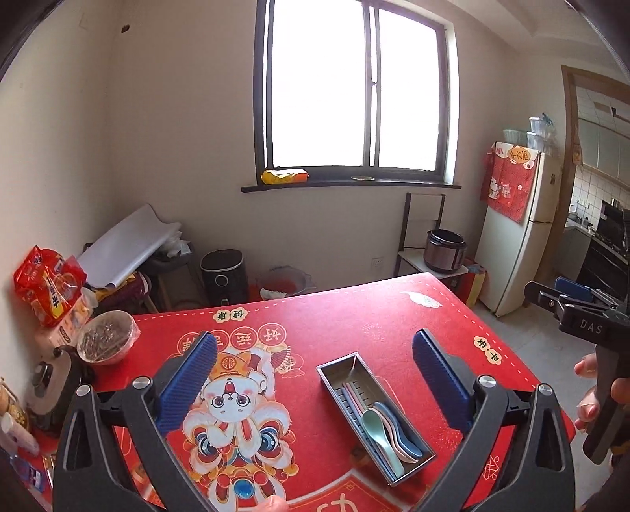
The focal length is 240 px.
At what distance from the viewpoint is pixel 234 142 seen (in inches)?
42.91

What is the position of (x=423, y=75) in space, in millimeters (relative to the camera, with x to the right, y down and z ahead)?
(800, -1348, 1231)

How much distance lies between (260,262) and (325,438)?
1.161m

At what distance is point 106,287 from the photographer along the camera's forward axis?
63.4 cm

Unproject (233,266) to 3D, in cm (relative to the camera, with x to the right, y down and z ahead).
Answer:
(-39.5, 2.1, 115.9)

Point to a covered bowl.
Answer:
[106,341]

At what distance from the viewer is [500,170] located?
1.333m

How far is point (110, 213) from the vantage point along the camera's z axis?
940 millimetres

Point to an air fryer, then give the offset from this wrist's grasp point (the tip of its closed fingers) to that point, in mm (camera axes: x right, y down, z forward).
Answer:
(225, 274), offset (-430, 25, 1002)

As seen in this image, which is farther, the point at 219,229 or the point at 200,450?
the point at 219,229

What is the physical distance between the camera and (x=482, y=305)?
170.8cm

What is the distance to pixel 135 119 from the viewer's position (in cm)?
84.7

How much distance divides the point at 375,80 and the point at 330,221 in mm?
976

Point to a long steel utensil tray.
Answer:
(335,372)

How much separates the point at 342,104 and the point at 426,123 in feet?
2.245

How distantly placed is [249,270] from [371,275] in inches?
33.67

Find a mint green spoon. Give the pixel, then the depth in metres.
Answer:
(376, 427), 0.348 metres

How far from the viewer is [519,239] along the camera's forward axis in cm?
126.9

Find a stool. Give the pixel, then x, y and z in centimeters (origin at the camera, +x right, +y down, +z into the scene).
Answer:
(416,260), at (70.4, -1.4, 155.1)

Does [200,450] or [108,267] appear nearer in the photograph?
[200,450]

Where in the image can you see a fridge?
(524, 232)

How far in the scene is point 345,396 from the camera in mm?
429

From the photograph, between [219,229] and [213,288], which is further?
[219,229]
